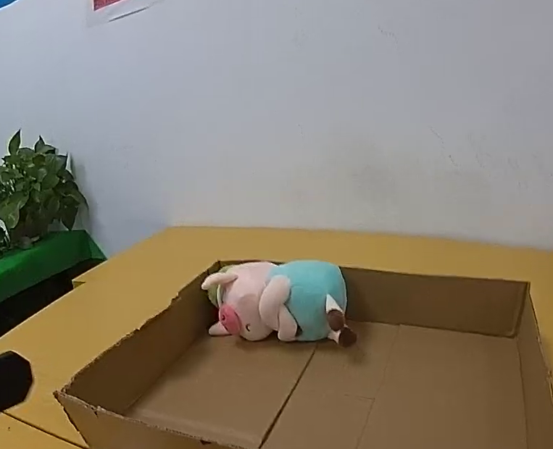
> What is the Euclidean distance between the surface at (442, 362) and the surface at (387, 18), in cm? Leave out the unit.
78.0
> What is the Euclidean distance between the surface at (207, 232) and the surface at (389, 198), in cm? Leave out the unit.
47.8
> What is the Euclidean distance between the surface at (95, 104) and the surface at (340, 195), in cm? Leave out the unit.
78.6
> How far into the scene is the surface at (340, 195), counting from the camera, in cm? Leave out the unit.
108.4
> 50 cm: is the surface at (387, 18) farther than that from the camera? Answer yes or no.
yes
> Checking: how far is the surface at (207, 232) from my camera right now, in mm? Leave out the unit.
1181
